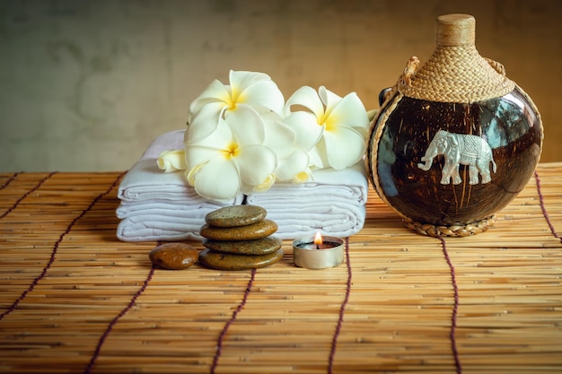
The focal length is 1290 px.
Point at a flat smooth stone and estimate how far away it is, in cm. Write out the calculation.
Location: (237, 260)
Edges: (199, 260), (282, 256)
Size in the image = √((282 - 199)² + (260 - 256)²) = 83 px
Actual size ≈ 6.2 cm
Distance = focal length · actual size / size in the image = 1290 · 6.2 / 83 = 96.4 cm
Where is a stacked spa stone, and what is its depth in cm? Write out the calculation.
Location: (239, 239)
Edges: (204, 239), (281, 240)
Size in the image = √((281 - 204)² + (240 - 239)²) = 77 px
Actual size ≈ 5.8 cm
Distance = focal length · actual size / size in the image = 1290 · 5.8 / 77 = 97.2 cm
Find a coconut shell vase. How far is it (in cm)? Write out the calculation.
Location: (452, 138)
Edges: (438, 235), (470, 16)
Size in the image = √((470 - 438)² + (235 - 16)²) = 221 px
Actual size ≈ 17.1 cm
Distance = focal length · actual size / size in the image = 1290 · 17.1 / 221 = 99.8 cm
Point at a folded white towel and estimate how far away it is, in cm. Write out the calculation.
Location: (281, 202)
Edges: (119, 198), (364, 204)
Size in the image = √((364 - 119)² + (204 - 198)²) = 245 px
Actual size ≈ 19.5 cm
Distance = focal length · actual size / size in the image = 1290 · 19.5 / 245 = 102.7 cm
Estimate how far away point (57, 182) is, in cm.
121.2
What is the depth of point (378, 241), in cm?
102.4
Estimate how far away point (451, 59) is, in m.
0.999
